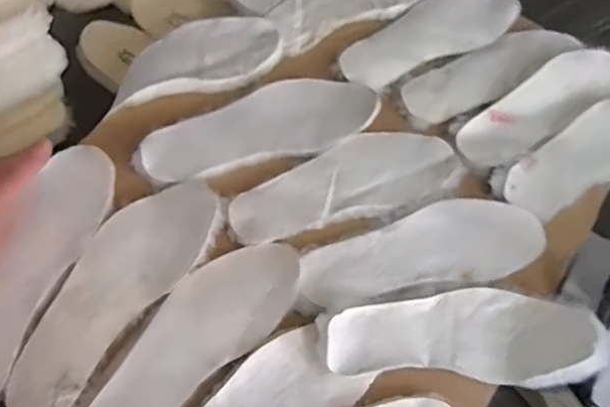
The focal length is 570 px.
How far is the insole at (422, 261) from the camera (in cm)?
60.9
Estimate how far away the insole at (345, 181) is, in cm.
62.9
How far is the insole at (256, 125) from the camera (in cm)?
63.8
